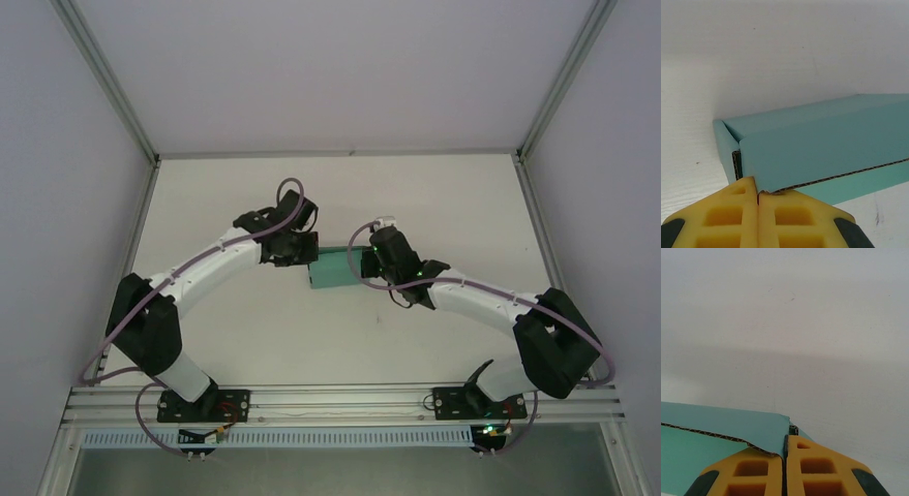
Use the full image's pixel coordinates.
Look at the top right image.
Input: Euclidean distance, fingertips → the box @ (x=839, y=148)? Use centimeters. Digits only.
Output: 3.5
